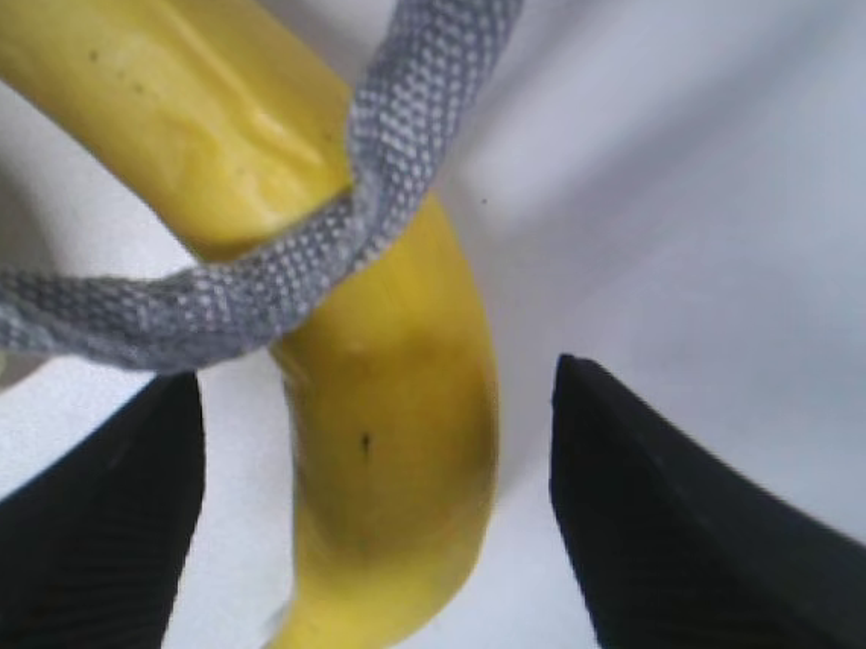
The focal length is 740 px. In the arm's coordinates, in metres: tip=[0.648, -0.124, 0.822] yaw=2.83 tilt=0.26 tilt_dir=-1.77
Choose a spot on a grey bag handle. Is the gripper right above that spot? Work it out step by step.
Grey bag handle: at (242, 284)
Going straight down, the gripper lands at: (376, 413)
Gap right in the image ≈ -0.018 m
Gap up in the image ≈ 0.024 m
Image right, in the arm's axes = (cos(yaw), sin(yaw)) = (cos(2.83), sin(2.83)) = (-0.952, 0.307)
Image up, in the arm's axes = (-sin(yaw), cos(yaw)) = (-0.307, -0.952)
Move = gap right × image right + gap up × image up = -0.018 × (-0.952, 0.307) + 0.024 × (-0.307, -0.952) = (0.010, -0.028) m
Target = tip + move = (0.648, -0.124) + (0.010, -0.028) = (0.658, -0.152) m
Length of the move = √(0.010² + (-0.028)²) = 0.030 m
Lined up (within 0.02 m)? 0.030 ≥ 0.02, so no
